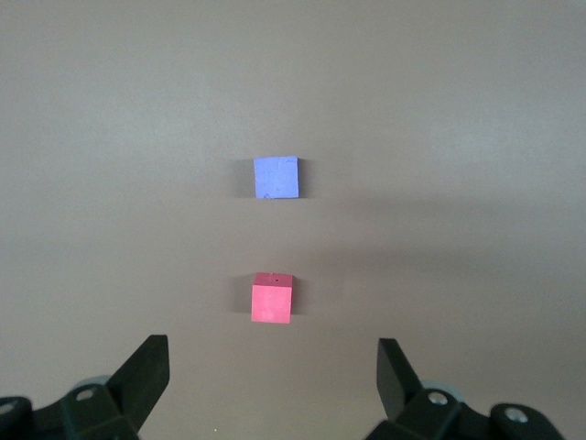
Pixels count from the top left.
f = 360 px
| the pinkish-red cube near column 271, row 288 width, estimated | 6 centimeters. |
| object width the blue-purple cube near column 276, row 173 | 6 centimeters. |
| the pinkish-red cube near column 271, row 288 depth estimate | 54 centimeters. |
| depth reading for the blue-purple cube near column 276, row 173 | 51 centimeters. |
